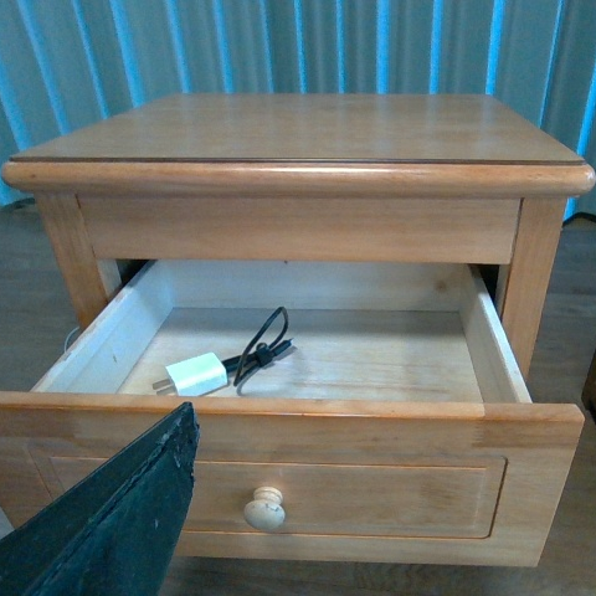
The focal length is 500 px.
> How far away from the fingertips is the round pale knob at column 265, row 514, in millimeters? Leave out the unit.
231
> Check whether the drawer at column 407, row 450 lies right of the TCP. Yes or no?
yes
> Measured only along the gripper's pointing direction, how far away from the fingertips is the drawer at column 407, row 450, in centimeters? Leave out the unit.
13.4
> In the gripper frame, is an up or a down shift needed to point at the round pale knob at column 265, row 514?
down
